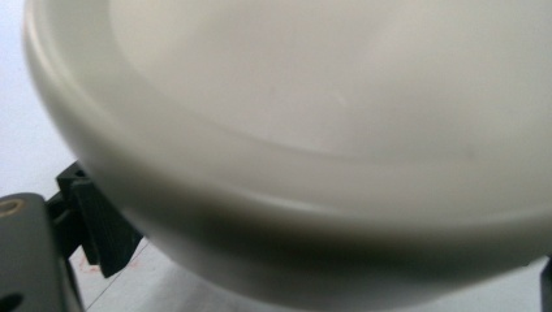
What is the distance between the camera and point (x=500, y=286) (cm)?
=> Around 10.9 cm
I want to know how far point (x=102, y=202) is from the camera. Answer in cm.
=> Around 7.1 cm
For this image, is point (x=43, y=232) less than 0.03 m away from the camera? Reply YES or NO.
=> NO
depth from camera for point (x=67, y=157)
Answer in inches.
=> Around 5.7 in
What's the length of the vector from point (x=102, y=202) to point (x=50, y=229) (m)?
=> Around 0.012 m
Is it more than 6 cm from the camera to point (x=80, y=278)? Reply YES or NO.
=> YES
